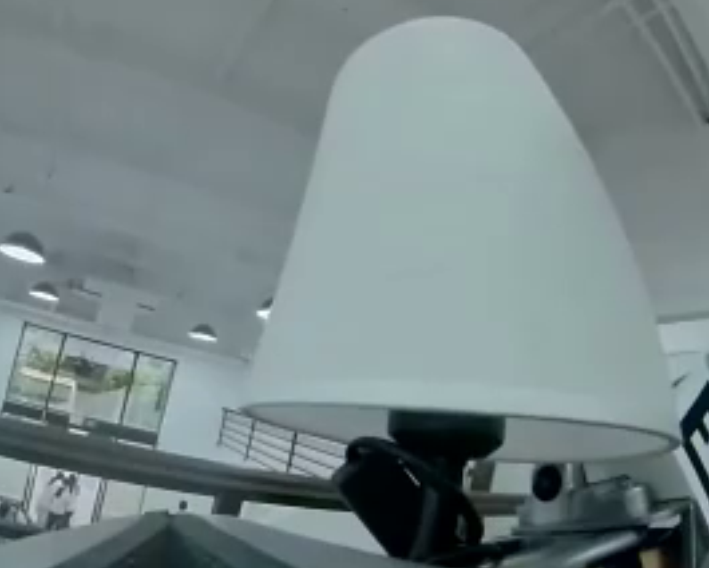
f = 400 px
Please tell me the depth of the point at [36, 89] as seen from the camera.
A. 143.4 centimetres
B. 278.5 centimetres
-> B
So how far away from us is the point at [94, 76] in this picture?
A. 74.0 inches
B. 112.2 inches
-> B
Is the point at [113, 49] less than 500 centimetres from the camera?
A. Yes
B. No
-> A
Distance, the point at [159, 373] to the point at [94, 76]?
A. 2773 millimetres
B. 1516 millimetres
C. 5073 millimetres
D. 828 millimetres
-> C
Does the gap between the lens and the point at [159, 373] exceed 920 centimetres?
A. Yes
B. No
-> B
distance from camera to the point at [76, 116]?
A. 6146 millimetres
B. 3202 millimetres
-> B
